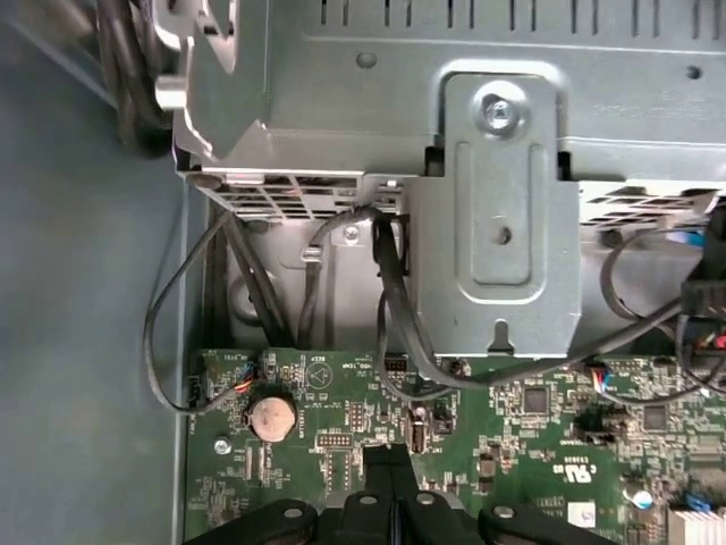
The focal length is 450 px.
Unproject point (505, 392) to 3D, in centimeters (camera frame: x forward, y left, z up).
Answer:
(21.1, -6.8, -5.4)

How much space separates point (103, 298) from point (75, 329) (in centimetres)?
1.6

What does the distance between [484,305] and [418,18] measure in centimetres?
8.8

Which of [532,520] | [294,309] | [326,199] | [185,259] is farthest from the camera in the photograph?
[294,309]

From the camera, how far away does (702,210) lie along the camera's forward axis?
0.152 metres

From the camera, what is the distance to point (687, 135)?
5.33 inches

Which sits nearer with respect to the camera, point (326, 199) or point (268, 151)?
point (268, 151)

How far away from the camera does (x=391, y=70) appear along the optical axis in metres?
0.133

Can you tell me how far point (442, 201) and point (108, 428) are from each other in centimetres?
12.8

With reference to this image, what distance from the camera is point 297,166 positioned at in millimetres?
134

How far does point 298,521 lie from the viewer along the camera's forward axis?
0.311 feet

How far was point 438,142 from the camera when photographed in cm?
13.5

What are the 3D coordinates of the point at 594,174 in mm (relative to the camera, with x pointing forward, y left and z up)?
(136, -71, 31)

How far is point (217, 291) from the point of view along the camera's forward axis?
0.225 meters

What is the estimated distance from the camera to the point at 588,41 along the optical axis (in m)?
0.135

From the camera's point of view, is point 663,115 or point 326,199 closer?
point 663,115

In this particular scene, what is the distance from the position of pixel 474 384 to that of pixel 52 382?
14.6cm

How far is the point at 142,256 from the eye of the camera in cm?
16.6

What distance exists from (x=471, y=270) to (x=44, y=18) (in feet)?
0.427

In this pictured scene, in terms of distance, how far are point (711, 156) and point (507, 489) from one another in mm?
160

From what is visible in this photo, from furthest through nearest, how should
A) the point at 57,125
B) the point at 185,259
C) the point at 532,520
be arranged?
the point at 185,259
the point at 57,125
the point at 532,520

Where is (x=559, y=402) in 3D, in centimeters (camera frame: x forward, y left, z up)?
(21.2, -9.4, -5.9)
